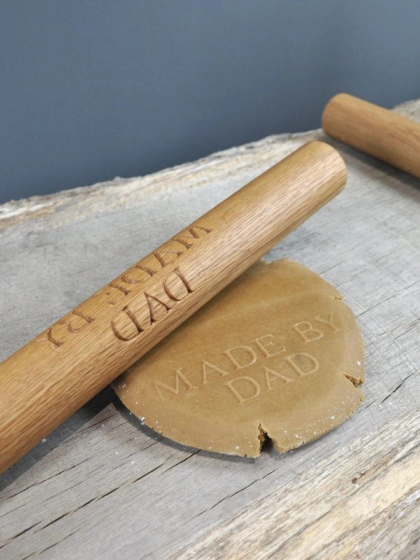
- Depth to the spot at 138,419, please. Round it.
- 45 centimetres.
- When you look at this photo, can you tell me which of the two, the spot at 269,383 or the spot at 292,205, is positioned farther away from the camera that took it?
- The spot at 292,205.
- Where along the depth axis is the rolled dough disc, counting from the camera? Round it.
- 46 centimetres.
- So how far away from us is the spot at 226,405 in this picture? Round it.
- 44 centimetres.
